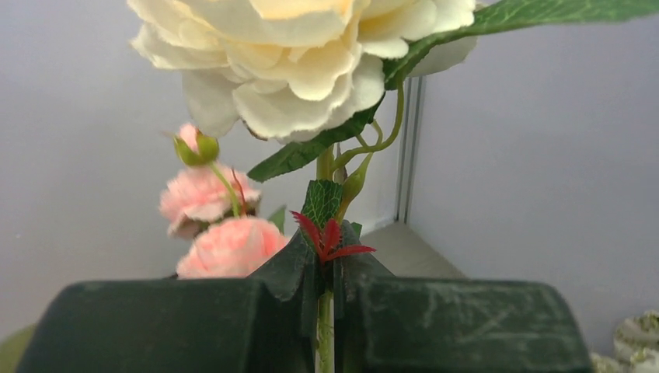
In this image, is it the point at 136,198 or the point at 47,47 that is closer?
the point at 47,47

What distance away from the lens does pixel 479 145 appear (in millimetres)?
589

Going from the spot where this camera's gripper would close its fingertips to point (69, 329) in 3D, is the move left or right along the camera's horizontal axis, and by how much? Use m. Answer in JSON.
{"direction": "left", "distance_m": 0.022}

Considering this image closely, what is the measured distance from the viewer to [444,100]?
629mm

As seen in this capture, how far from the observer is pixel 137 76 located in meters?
0.467

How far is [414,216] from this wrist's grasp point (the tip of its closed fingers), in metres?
0.689

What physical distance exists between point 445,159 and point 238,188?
0.517 m

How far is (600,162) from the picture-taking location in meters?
0.432

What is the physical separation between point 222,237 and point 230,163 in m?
0.412

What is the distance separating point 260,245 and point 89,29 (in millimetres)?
414

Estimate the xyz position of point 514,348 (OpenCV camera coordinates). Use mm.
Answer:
(17, 14, 30)

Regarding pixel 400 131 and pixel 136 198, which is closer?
pixel 136 198

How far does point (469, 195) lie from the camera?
2.093 ft

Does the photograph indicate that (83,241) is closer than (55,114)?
No

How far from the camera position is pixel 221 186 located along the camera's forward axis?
23.8 centimetres

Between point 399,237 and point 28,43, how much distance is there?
720 mm

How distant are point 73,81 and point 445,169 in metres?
0.625

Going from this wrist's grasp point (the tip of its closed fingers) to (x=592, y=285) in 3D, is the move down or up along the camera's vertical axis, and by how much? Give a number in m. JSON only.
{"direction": "down", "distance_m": 0.123}

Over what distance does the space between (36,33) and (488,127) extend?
0.646 m

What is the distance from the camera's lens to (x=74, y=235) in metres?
0.518

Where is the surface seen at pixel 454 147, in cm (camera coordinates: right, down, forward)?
(23.8, -7.9, 63.8)

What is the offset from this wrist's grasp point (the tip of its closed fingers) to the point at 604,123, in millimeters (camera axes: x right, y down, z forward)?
(348, -100, 266)

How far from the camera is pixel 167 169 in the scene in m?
0.544

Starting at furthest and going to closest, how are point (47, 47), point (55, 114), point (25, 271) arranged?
1. point (25, 271)
2. point (55, 114)
3. point (47, 47)

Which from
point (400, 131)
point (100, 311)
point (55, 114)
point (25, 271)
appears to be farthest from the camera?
point (400, 131)

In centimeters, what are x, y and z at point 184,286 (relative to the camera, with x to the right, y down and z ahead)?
(-1.5, 1.0, 3.4)

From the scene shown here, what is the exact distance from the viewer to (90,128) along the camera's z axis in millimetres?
467
